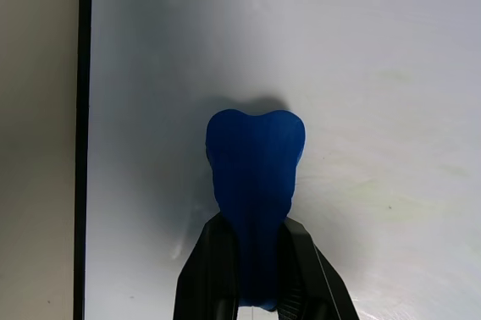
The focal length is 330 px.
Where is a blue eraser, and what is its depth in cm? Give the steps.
Pixel: (254, 151)
Opposite edges: (252, 305), (255, 116)
Apparent size = √((255 - 252)² + (305 - 116)²) = 189 px
Physical size ≈ 6.9 cm
Depth = focal length · physical size / apparent size = 330 · 6.9 / 189 = 12.0 cm
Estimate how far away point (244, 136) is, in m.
0.122
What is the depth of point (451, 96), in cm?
13.9
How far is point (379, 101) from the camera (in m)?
0.140
